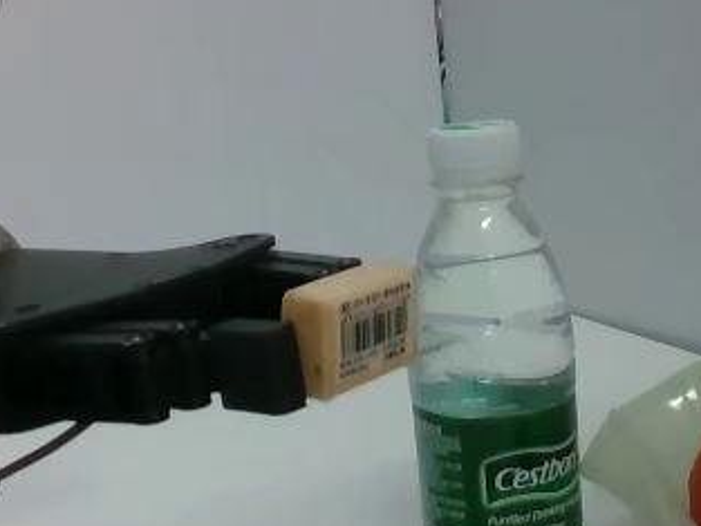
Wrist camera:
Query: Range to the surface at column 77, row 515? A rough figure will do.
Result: 635 mm
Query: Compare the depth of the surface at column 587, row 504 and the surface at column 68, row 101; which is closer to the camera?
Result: The surface at column 587, row 504
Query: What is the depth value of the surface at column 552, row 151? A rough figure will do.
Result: 887 mm
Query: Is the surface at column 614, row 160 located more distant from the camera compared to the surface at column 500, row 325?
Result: Yes
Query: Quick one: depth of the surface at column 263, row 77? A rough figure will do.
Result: 943 mm
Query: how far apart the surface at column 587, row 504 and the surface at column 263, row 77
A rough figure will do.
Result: 459 mm
